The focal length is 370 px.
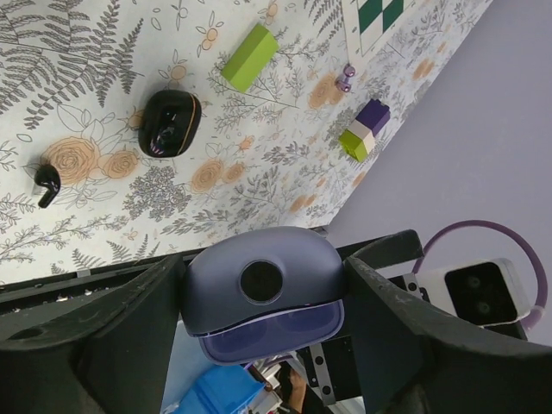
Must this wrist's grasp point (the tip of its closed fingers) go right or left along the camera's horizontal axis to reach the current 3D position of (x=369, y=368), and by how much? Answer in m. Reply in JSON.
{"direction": "right", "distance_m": 0.033}

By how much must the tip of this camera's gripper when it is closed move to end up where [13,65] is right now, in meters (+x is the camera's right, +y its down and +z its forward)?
(-0.131, -0.093, 0.039)

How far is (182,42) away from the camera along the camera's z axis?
0.833 ft

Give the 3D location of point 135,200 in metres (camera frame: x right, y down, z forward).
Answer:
(-0.123, -0.006, 0.322)

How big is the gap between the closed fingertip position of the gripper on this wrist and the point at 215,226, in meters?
0.32

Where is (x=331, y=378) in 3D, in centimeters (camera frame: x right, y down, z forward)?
(3.9, 12.0, 25.9)

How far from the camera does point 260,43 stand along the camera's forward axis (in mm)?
292

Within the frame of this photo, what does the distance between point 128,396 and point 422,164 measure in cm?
76.4

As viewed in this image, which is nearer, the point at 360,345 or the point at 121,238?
the point at 360,345

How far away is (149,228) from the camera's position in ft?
1.19

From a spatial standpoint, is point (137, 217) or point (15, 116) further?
point (137, 217)

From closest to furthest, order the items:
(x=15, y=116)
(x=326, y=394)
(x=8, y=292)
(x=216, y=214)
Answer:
(x=15, y=116) → (x=326, y=394) → (x=8, y=292) → (x=216, y=214)

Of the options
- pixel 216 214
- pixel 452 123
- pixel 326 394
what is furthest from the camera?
pixel 452 123

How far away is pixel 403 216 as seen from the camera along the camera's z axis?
0.79m

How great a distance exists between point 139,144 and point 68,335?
23.0 centimetres

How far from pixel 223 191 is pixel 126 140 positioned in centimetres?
15.9

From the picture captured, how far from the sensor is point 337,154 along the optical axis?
1.964ft

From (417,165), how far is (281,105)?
18.49 inches

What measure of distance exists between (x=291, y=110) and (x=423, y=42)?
288 mm

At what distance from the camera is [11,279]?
0.901ft

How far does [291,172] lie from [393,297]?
1.402ft

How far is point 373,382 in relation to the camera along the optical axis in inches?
4.09

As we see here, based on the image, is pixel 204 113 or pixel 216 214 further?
pixel 216 214

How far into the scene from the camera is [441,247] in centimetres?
75.1

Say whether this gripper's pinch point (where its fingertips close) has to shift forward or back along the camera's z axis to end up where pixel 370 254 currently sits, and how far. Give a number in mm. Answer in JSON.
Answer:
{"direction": "forward", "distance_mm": 100}

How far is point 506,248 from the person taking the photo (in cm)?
69.5

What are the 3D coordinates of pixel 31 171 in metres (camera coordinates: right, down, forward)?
(-0.156, -0.023, 0.232)
